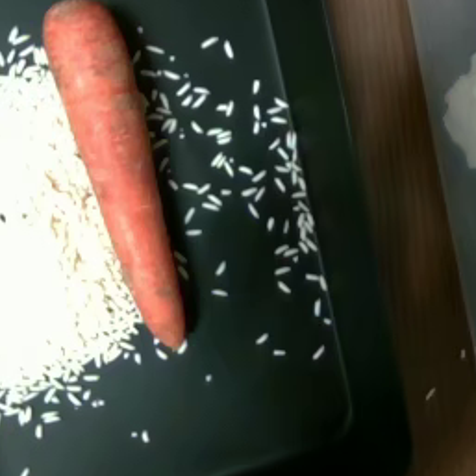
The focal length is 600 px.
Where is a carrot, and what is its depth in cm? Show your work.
Position in the image: (84, 41)
Edges: (93, 183), (153, 163)
Size in the image = √((153 − 93)² + (183 − 163)²) = 63 px
True size ≈ 2.3 cm
Distance from the camera = focal length × true size ÷ size in the image = 600 × 2.3 ÷ 63 = 21.9 cm
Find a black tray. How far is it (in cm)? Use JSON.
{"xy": [273, 454], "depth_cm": 26.7}
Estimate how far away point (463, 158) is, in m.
0.262
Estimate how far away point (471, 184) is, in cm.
26.3
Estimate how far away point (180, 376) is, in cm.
25.4
